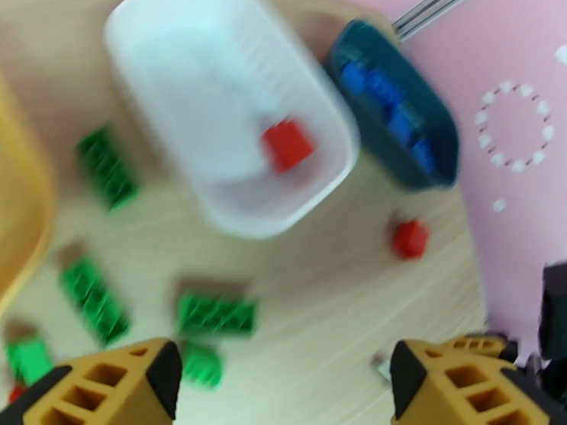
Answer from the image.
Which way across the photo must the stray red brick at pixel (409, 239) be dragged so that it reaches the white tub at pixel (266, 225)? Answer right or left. Left
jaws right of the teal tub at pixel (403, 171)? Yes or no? No
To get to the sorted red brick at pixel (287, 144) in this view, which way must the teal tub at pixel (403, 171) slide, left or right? Left
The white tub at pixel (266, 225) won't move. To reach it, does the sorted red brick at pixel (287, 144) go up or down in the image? Down
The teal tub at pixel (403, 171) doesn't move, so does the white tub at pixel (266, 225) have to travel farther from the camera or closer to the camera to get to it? Farther
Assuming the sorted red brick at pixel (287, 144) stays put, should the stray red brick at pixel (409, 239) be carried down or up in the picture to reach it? Up
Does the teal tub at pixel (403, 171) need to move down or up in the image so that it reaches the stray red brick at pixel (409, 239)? Down
